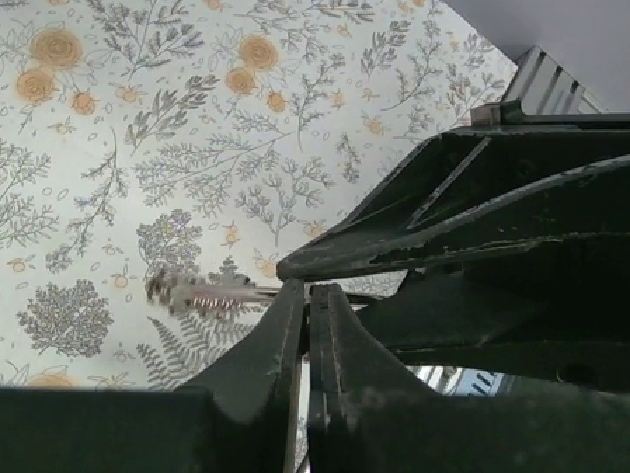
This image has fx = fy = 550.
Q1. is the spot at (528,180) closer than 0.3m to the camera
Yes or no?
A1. Yes

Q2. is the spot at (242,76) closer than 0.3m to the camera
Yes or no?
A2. No

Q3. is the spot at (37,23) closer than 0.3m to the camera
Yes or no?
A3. No

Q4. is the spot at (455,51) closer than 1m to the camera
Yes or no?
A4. Yes

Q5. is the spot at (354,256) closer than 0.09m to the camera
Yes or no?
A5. No

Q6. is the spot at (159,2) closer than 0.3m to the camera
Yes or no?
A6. No

